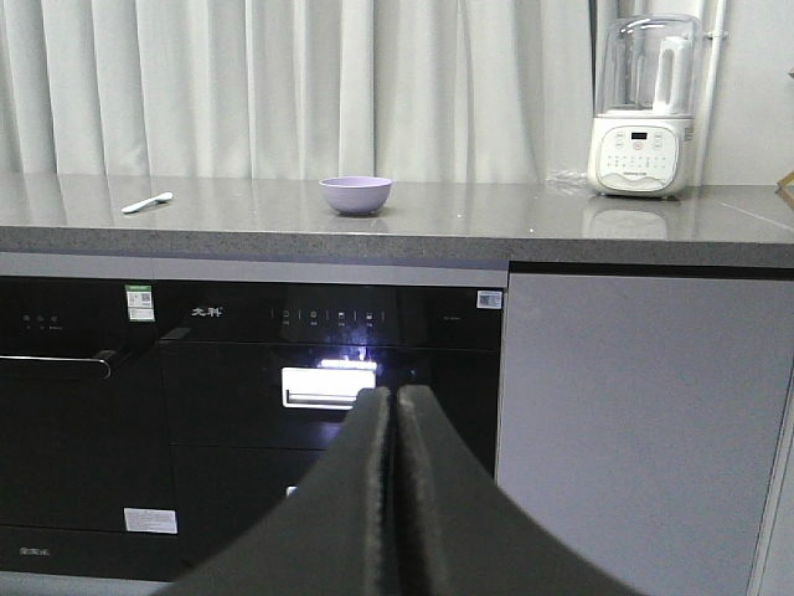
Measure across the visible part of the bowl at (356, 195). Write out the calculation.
Actual size ≈ 11.2 cm
Edge pixels: (324, 195), (387, 195)
Size in the image = 387 - 324 = 63 px
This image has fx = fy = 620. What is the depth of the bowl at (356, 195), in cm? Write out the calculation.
Distance = focal length × actual size / size in the image = 620 × 11.2 / 63 = 110.2 cm
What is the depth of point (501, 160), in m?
1.565
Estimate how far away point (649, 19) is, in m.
1.304
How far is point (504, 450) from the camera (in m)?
1.087
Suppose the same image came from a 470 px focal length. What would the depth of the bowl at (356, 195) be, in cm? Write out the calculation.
Distance = focal length × actual size / size in the image = 470 × 11.2 / 63 = 83.6 cm
